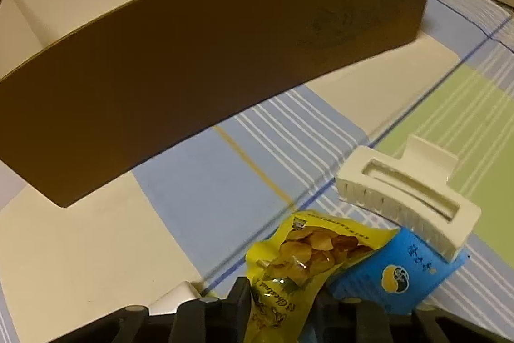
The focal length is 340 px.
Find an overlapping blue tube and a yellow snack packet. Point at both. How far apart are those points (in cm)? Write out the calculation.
Overlapping blue tube: at (399, 278), depth ≈ 18.6 cm
Yellow snack packet: at (303, 260), depth ≈ 15.0 cm
Difference across the image ≈ 6.2 cm
Depth difference = 18.6 − 15.0 = 3.6 cm
Straight-line distance = √(difference across the image² + depth difference²) = √(6.2² + 3.6²) = 7.2 cm
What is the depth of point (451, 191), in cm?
18.2
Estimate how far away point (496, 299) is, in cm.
18.2
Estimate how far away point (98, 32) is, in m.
0.132
